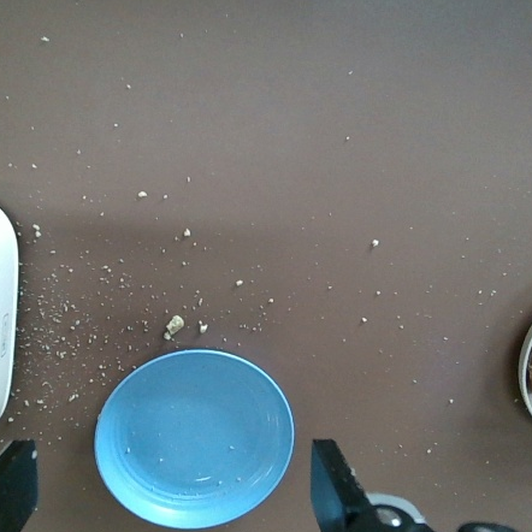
Does the blue plate measure less than 12 cm from side to side?
Answer:
No
